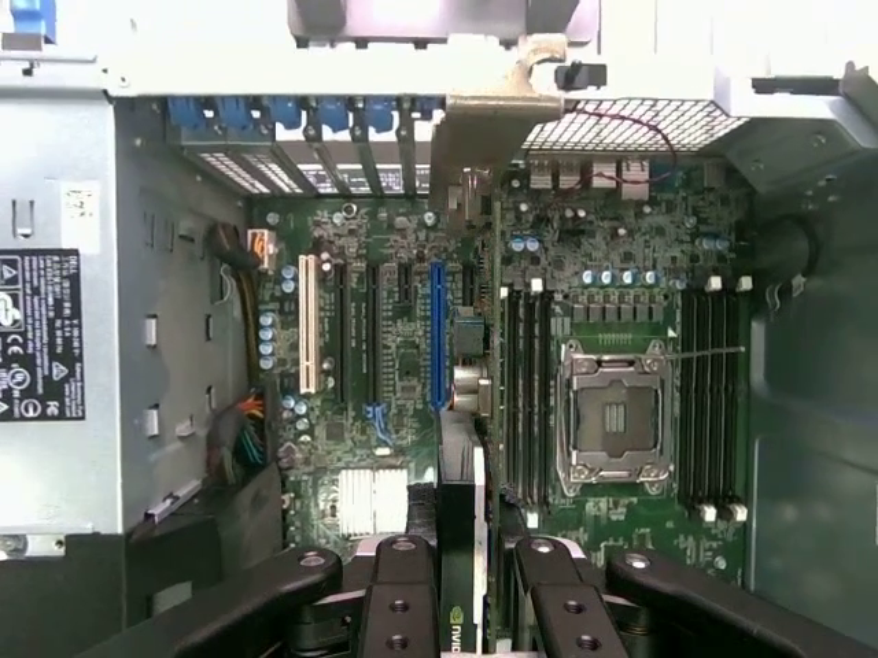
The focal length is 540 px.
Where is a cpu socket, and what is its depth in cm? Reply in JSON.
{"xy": [613, 407], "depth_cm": 35.0}
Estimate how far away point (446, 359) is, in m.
0.346
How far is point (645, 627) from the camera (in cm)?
9.4
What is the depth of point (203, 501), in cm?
24.9
